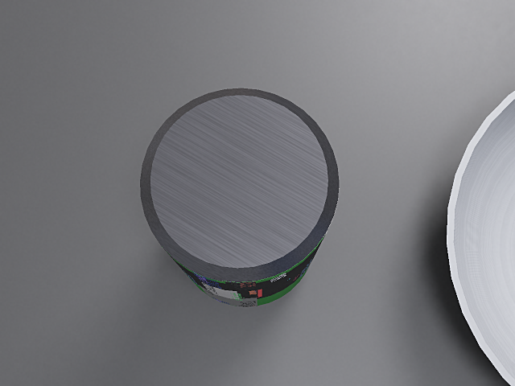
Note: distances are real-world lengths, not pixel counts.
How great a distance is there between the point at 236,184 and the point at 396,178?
147 millimetres

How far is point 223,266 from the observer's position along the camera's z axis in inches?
9.29

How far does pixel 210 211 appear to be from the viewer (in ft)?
0.787

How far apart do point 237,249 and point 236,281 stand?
0.010 meters

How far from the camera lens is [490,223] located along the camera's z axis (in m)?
0.350

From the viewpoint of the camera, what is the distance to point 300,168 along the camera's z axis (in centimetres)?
24.3

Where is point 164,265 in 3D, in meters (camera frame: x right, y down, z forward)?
(-0.045, 0.035, 0.359)

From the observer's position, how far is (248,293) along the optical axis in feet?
0.918

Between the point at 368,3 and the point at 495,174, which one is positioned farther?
the point at 368,3

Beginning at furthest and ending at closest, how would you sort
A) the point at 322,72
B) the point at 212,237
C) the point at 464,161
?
the point at 322,72
the point at 464,161
the point at 212,237

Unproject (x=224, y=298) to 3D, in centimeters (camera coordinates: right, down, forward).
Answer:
(-1.4, 4.5, 31.8)

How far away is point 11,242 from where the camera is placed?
0.362 meters

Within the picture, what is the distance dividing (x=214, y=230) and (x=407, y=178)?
0.157 meters

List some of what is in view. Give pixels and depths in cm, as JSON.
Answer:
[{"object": "can", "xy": [241, 193], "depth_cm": 24.1}]

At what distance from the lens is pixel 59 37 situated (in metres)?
0.385

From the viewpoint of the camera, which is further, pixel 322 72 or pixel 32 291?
pixel 322 72

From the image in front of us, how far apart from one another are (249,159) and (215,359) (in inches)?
5.47

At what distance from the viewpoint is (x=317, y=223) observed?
0.784ft
